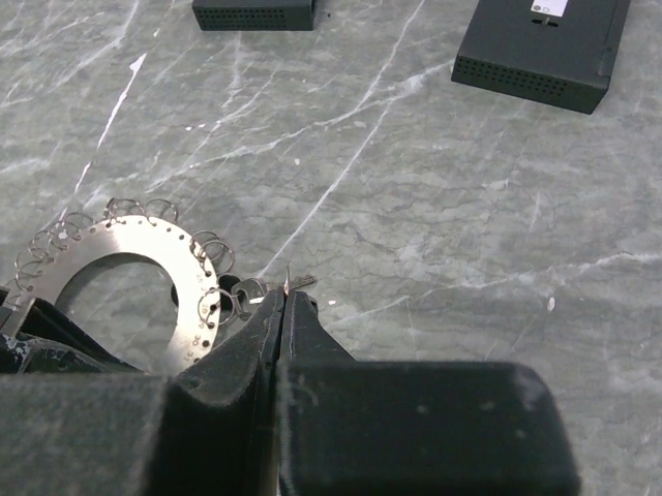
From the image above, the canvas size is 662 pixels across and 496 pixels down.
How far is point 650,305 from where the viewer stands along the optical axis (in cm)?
26.6

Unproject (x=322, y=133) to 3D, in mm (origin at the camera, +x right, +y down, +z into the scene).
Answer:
(-7, -84, 330)

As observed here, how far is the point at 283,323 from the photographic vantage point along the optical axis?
11.1 cm

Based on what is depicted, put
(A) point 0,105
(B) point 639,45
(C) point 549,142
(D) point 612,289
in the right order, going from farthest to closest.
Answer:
(A) point 0,105 > (B) point 639,45 > (C) point 549,142 > (D) point 612,289

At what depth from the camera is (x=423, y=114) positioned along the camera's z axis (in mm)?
331

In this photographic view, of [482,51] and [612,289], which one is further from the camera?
[482,51]

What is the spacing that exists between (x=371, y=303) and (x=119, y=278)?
0.170m

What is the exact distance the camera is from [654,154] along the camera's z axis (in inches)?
11.99

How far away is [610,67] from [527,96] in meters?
0.052

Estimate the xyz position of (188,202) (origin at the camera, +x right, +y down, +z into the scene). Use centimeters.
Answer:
(-10.2, -3.3, 31.6)

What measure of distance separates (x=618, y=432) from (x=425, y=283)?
0.125m

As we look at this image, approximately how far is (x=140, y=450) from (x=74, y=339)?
8.99 inches

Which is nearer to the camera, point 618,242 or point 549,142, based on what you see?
point 618,242

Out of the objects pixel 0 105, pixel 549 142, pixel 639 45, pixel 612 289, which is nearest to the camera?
pixel 612 289

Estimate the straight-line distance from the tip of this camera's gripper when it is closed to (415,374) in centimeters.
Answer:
11.6

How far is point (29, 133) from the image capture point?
0.354 metres

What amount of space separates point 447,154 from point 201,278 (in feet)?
0.614

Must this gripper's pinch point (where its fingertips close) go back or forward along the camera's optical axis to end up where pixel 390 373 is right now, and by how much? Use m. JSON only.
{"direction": "back", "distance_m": 0.114}

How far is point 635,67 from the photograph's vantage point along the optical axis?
1.093 feet

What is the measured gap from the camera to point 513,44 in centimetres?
31.8

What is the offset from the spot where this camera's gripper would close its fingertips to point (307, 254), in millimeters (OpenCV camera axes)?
(-1, -14, 145)

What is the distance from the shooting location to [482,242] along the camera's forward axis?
28.9 cm

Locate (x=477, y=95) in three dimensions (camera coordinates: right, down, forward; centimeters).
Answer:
(10.7, -11.2, 33.4)

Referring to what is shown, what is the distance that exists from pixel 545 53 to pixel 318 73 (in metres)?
0.163

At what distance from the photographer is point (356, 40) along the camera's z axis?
1.194ft

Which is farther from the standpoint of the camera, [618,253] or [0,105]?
[0,105]

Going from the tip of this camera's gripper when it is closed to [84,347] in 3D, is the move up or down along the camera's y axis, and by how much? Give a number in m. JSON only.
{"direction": "down", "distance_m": 0.034}
